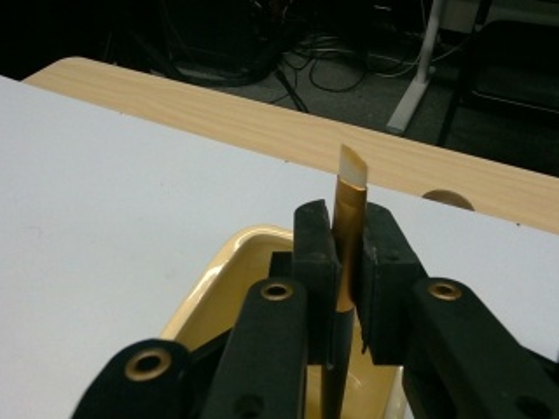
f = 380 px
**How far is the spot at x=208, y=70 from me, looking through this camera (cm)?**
165 cm.

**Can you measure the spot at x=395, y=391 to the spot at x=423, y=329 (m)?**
0.04 m.

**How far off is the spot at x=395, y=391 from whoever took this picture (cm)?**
10 cm.

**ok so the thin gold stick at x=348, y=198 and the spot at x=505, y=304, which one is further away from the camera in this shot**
The spot at x=505, y=304.

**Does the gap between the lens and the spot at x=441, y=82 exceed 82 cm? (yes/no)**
Yes.

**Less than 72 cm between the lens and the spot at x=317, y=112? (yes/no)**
No.

